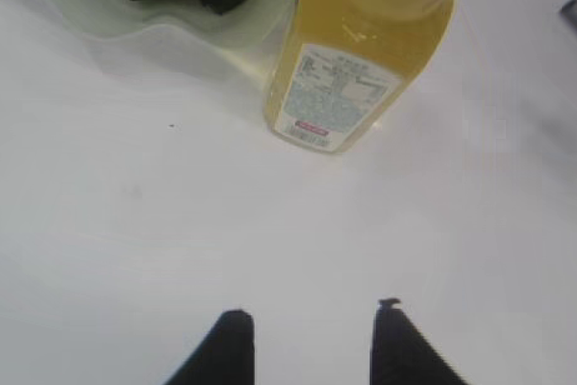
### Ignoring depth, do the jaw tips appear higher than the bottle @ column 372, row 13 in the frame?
No.

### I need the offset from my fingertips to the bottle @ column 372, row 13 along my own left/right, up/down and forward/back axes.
Right 2.2 cm, up 5.3 cm and forward 13.1 cm.

